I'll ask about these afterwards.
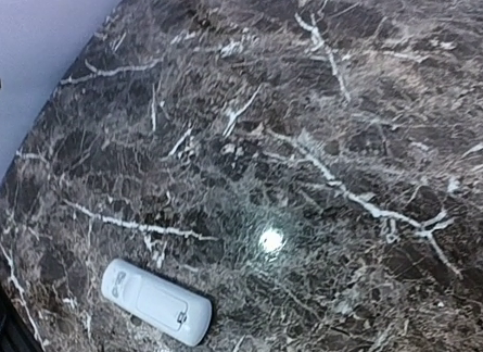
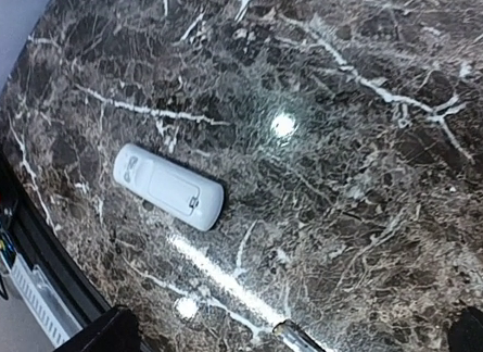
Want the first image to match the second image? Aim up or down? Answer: Down.
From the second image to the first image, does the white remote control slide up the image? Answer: No.
